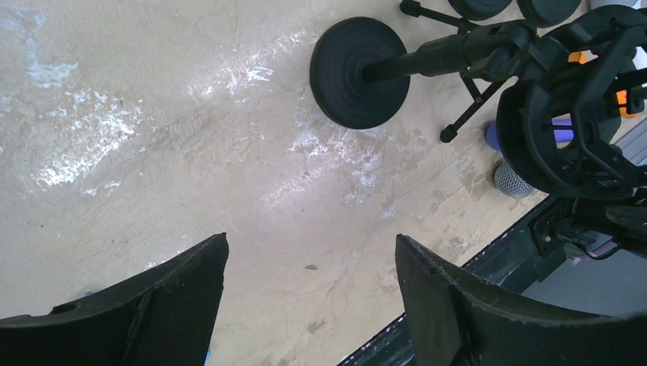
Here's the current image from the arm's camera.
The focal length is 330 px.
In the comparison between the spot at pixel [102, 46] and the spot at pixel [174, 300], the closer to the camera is the spot at pixel [174, 300].
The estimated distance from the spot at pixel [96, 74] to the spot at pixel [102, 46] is 0.02 m.
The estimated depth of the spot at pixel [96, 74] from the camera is 0.26 m.
